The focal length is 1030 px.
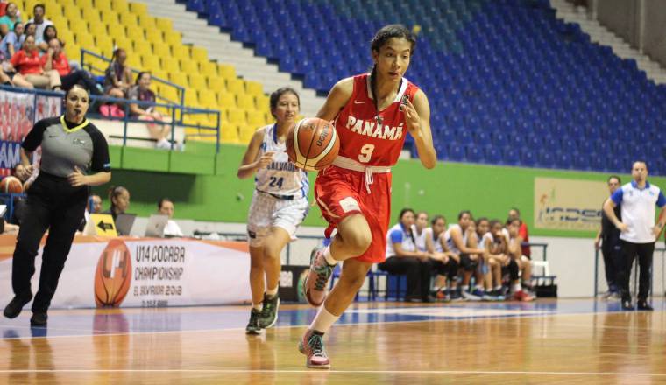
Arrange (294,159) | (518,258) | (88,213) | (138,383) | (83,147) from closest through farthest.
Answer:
(138,383) < (294,159) < (83,147) < (88,213) < (518,258)

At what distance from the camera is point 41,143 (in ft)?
29.7

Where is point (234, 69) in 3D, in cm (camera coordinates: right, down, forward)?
(-206, -258, 2159)

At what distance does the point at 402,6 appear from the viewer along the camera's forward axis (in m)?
27.0

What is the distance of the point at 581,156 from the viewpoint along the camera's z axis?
2548 centimetres

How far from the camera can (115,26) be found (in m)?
19.8

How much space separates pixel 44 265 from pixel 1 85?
6297 millimetres

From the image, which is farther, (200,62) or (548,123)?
(548,123)

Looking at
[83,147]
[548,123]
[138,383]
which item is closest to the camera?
[138,383]

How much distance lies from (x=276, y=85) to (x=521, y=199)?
6.36 meters

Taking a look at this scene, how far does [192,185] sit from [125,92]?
2.46 metres

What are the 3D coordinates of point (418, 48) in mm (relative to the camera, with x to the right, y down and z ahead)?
(2131, -3595, 25719)

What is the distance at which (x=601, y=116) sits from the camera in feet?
89.0

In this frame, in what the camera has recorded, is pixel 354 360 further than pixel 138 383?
Yes

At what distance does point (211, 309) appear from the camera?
13438 millimetres

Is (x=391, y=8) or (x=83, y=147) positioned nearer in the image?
(x=83, y=147)

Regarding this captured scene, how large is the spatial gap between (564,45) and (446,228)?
32.7ft

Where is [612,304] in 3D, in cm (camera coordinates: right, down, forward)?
(505, 202, 1867)

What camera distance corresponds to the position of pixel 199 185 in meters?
18.9

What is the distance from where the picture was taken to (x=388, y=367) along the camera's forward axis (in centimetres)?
647

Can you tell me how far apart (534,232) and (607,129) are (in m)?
4.47

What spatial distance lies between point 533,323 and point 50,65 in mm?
8639

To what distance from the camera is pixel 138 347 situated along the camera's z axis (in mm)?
7453
